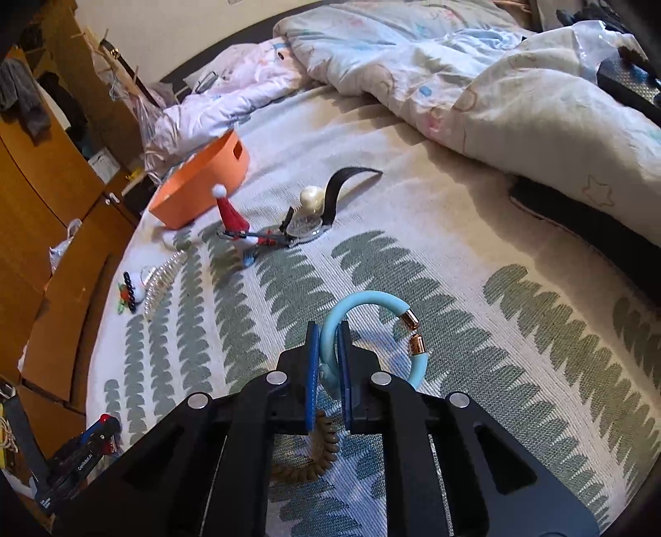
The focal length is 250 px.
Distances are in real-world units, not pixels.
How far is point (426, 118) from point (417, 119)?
19mm

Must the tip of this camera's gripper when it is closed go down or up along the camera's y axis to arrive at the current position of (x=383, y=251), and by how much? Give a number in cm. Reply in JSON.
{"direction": "up", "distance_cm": 4.7}

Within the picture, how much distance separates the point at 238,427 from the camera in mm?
54

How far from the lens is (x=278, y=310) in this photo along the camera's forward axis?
189 millimetres

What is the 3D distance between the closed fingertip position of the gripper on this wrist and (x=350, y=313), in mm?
43

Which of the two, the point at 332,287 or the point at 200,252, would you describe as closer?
the point at 332,287

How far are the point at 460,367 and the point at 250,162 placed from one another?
43.4cm

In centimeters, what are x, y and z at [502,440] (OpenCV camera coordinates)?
(4.6, 4.6, 4.3)

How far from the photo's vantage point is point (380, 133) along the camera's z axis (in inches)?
12.21

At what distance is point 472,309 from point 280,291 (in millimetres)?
140

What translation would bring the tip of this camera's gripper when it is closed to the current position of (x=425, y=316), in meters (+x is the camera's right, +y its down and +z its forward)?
(0.061, -0.004, 0.021)

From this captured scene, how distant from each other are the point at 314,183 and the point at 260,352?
0.663 feet

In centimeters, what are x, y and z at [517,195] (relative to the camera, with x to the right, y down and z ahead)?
(18.2, -6.7, 18.8)

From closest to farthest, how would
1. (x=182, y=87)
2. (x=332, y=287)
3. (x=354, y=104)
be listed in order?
(x=332, y=287) → (x=354, y=104) → (x=182, y=87)

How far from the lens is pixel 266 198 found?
0.994ft

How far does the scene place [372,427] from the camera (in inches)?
2.50

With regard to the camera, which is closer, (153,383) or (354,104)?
(153,383)

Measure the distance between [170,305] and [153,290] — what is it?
38 millimetres

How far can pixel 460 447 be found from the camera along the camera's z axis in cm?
4.6

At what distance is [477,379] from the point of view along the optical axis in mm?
116

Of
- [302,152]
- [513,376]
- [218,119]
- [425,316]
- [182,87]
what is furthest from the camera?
[182,87]

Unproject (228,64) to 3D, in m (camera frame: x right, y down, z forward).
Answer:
(-0.448, -0.920, 0.837)

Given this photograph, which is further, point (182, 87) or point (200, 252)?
point (182, 87)

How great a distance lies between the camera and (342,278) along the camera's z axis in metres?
0.185

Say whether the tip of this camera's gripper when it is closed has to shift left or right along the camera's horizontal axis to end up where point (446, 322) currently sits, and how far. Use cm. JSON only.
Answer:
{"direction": "right", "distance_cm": 7.3}

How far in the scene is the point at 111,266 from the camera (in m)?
0.922

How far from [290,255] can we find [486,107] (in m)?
0.236
